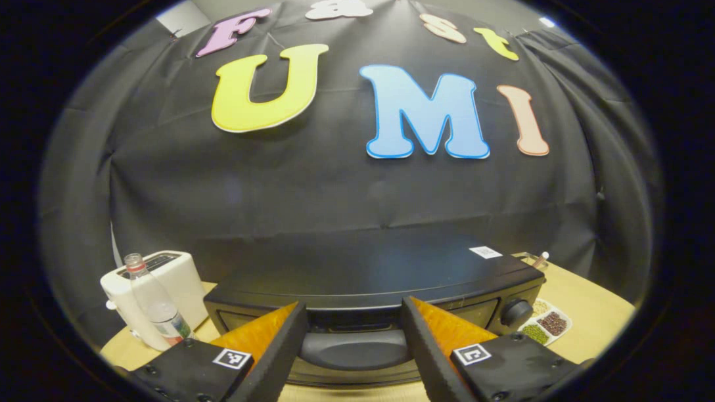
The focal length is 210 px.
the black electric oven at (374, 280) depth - 18.7 centimetres
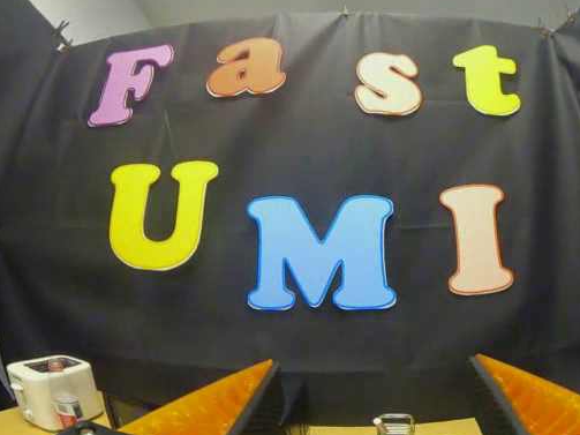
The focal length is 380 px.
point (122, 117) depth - 96.7 centimetres
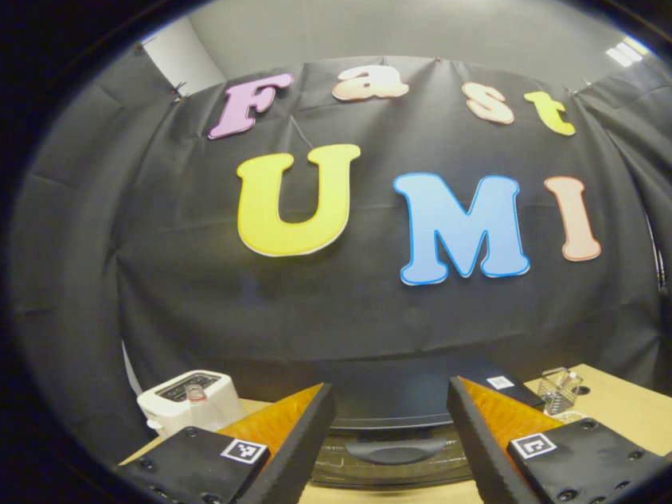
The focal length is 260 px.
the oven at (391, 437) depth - 21.5 centimetres
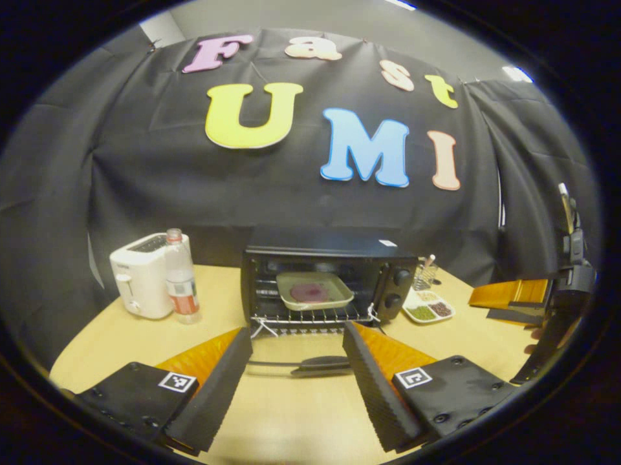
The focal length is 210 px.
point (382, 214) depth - 73.6 centimetres
